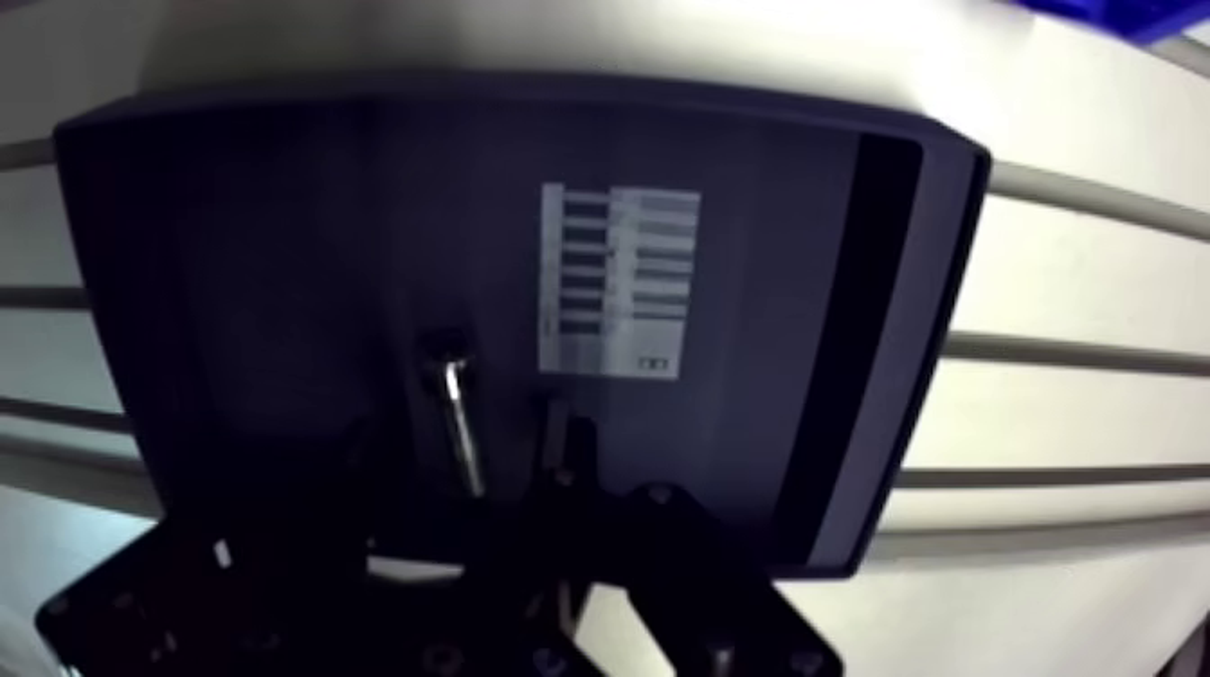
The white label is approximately 3.6 cm in width.
